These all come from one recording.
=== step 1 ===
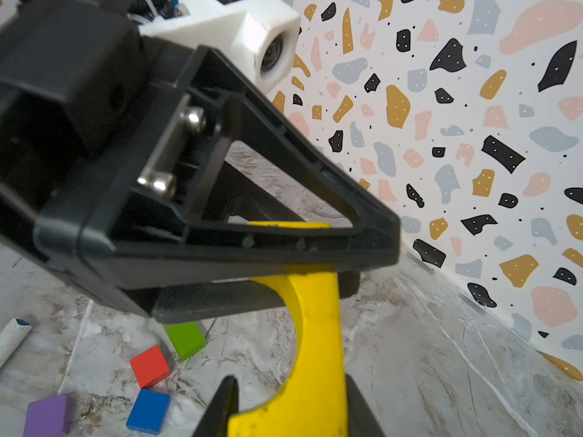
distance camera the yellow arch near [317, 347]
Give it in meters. Around 0.08 metres
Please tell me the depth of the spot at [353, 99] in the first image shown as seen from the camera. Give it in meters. Around 0.53 metres
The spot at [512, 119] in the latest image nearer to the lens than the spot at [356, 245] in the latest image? No
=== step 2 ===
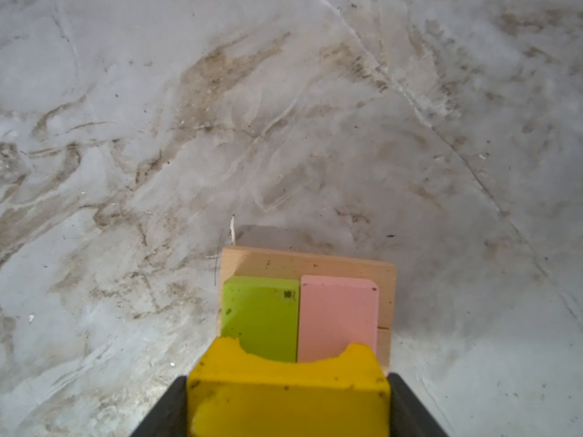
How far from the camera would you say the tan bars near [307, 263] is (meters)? Around 0.13 metres
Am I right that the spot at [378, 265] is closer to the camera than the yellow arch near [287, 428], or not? No
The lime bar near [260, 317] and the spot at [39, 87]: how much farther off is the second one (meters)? Around 0.04 metres
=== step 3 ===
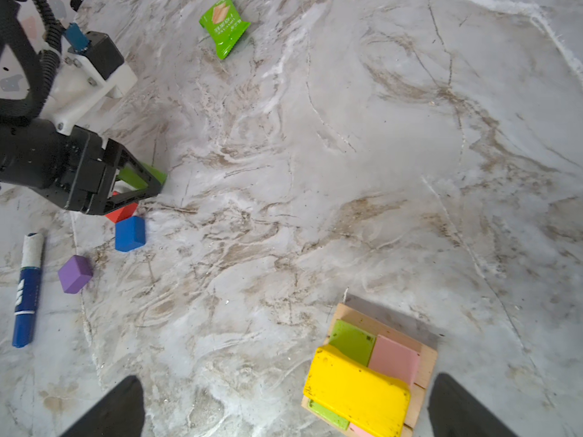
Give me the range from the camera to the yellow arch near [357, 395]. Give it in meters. Around 0.18 metres
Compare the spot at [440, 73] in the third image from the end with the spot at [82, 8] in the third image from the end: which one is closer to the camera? The spot at [82, 8] in the third image from the end
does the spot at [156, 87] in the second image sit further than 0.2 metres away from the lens No
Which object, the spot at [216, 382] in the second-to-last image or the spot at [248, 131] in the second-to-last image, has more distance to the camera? The spot at [248, 131] in the second-to-last image
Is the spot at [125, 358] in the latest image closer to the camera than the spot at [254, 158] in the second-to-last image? No
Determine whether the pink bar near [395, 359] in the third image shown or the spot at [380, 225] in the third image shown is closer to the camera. The pink bar near [395, 359] in the third image shown
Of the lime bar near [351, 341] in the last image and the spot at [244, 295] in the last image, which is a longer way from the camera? The spot at [244, 295] in the last image
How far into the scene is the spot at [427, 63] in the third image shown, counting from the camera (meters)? Around 0.29 metres
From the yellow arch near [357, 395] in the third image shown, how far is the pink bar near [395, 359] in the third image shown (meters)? Around 0.04 metres
